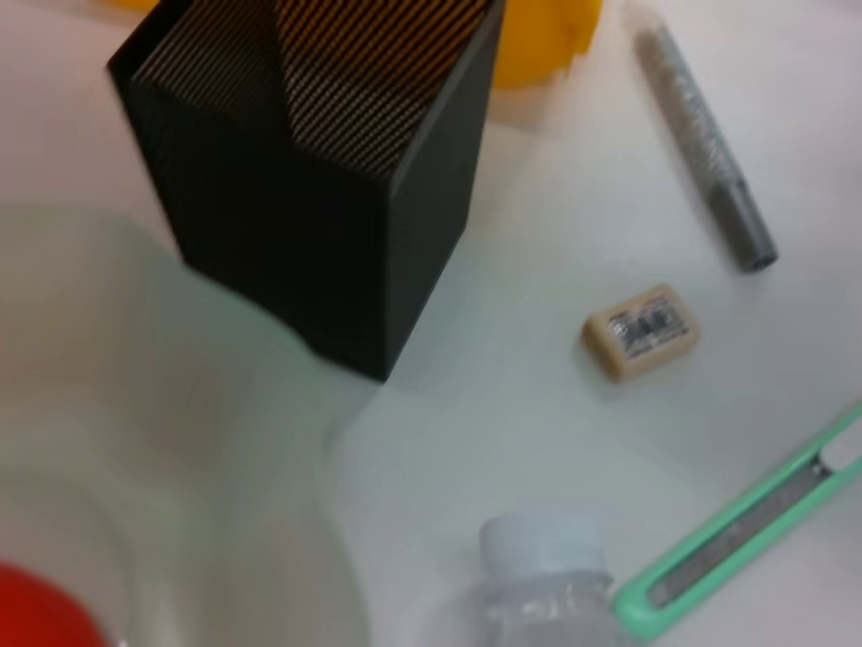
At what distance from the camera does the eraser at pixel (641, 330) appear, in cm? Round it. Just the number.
27
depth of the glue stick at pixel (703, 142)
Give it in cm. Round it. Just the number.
31
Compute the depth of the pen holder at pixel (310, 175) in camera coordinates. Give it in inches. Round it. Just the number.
7
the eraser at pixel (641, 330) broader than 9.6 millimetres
yes
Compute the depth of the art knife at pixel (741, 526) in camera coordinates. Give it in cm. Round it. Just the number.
25
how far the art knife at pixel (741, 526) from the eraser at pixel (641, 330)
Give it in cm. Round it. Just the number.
7
